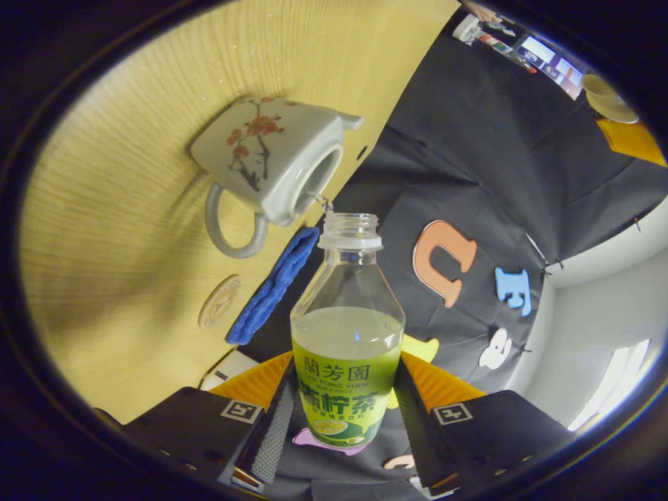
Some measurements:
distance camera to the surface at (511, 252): 0.95 m
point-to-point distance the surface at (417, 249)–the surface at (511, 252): 0.68 m
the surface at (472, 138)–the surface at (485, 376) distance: 1.26 m
